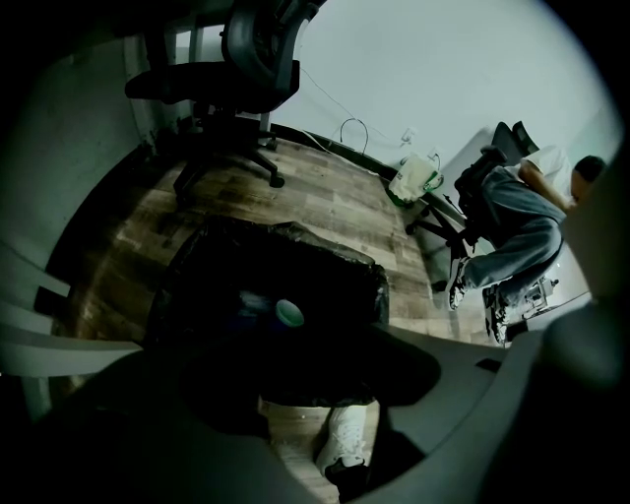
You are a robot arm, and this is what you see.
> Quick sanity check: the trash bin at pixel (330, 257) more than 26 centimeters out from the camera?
No.
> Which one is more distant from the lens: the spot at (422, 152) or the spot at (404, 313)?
The spot at (422, 152).
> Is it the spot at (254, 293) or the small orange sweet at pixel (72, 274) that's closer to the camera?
I don't see any small orange sweet in this image.
